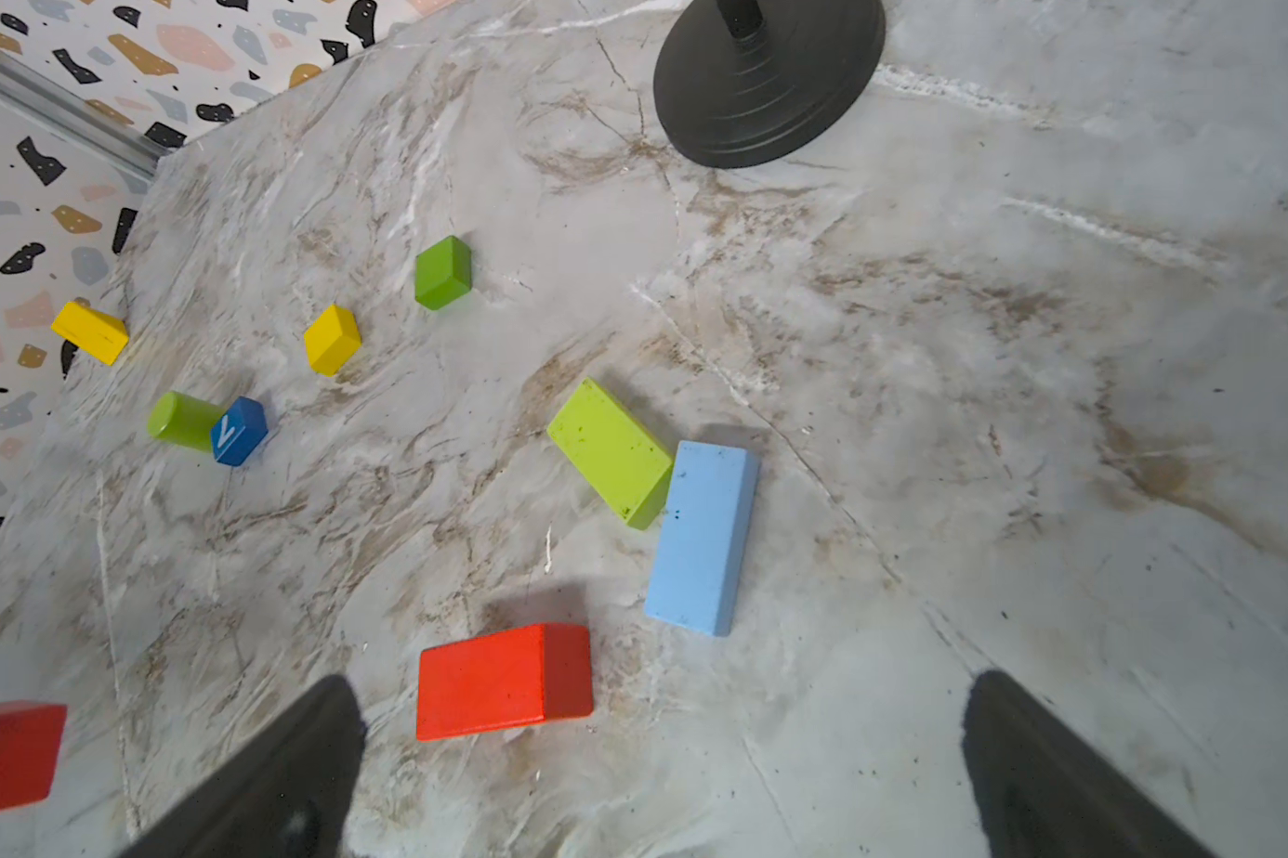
Suppose the red brick seen at (503, 682) leans over sideways onto the light blue brick seen at (703, 538). Which side of the red brick seen at (503, 682) should be propped, left or right, camera's view?
A) right
B) left
=> A
If crop_x is updated from the light blue brick seen at (703, 538)'s center x to the red brick seen at (503, 682)'s center x, does the crop move toward the right or left?
A) right
B) left
=> B
When a scanner sweeps this picture from top to bottom, does it reach the red brick seen at (503, 682) later than the light blue brick seen at (703, 538)?
A) no
B) yes
=> B
If a level laser beam moves downward across the image from its top, which of the light blue brick seen at (703, 538) or the red brick seen at (503, 682) does it cross first?
A) the red brick
B) the light blue brick
=> B
